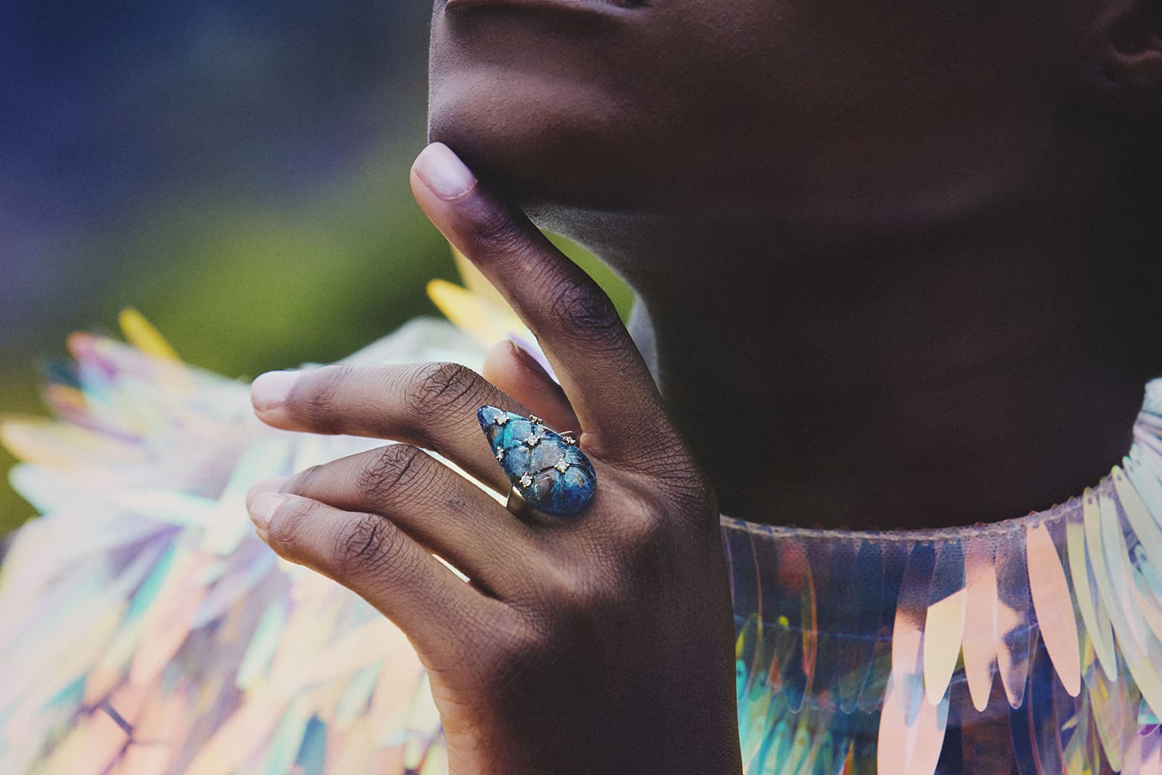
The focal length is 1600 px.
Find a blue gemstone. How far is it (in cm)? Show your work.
Position in the image: (539, 463)
Opposite edges: (480, 408), (587, 505)
Span in pixels = √((587 - 480)² + (505 - 408)²) = 144 px
True span ≈ 2.7 cm
Distance = focal length × true span / span in pixels = 1600 × 2.7 / 144 = 30.0 cm
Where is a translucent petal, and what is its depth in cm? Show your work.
Position in the image: (1089, 582)
Opposite edges: (1082, 494), (1107, 675)
Span in pixels = √((1107 - 1082)² + (675 - 494)²) = 183 px
True span ≈ 4.2 cm
Distance = focal length × true span / span in pixels = 1600 × 4.2 / 183 = 36.7 cm
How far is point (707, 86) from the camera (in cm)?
30.7
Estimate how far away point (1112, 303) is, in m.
0.36
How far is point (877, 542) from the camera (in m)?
0.36
